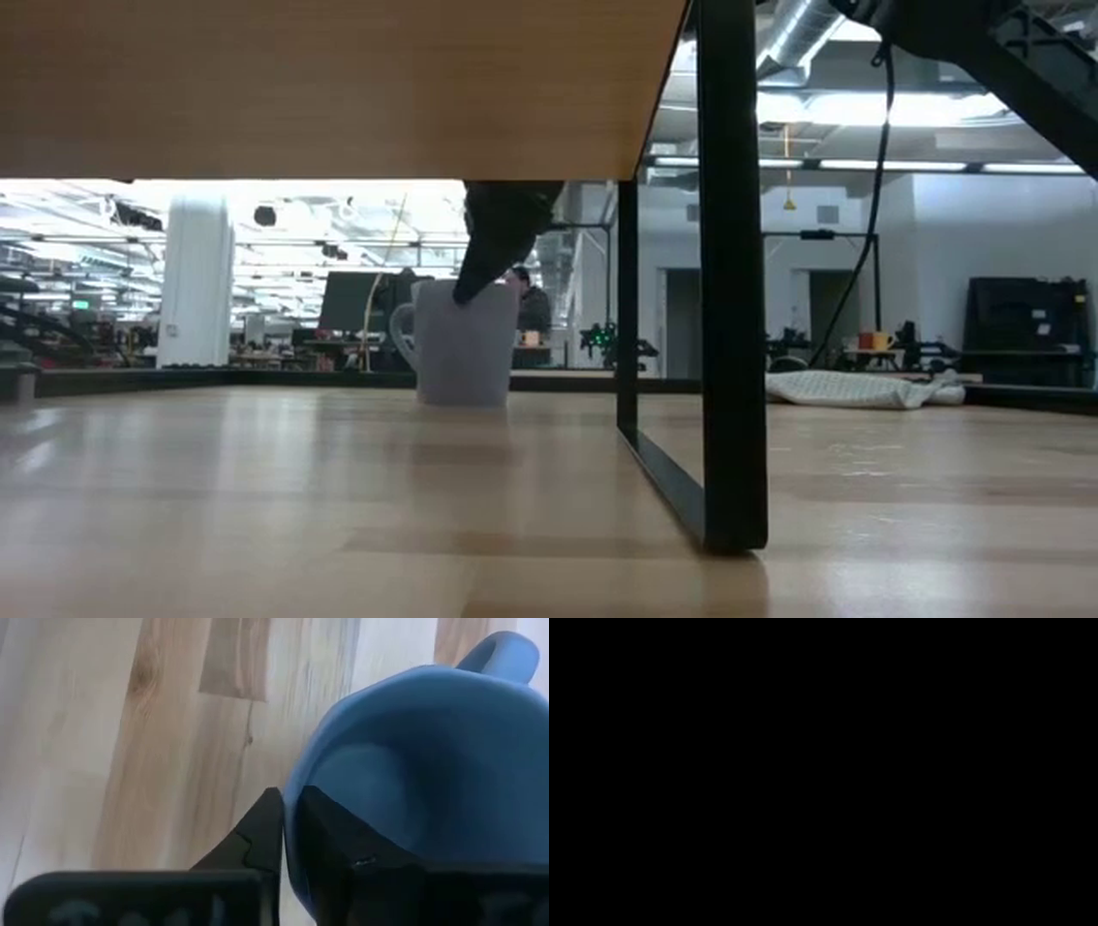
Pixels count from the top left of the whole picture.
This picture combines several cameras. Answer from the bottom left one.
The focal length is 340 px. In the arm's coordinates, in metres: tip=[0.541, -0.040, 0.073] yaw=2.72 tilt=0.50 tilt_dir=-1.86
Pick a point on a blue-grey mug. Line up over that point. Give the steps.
Blue-grey mug: at (428, 775)
Going straight down, the gripper lands at: (281, 794)
Gap right in the picture ≈ 0.063 m
Gap up in the picture ≈ 0.009 m
Picture right, in the arm's axes = (cos(yaw), sin(yaw)) = (cos(2.72), sin(2.72)) = (-0.912, 0.409)
Picture up, in the arm's axes = (-sin(yaw), cos(yaw)) = (-0.409, -0.912)
Move = gap right * picture right + gap up * picture up = 0.063 * (-0.912, 0.409) + 0.009 * (-0.409, -0.912) = (-0.061, 0.018) m
Goal = tip + move = (0.541, -0.040) + (-0.061, 0.018) = (0.480, -0.022) m
Distance to move = sqrt((-0.061)^2 + 0.018^2) = 0.064 m
Lined up to begin with (within 0.02 m)? 0.064 >= 0.02, so no
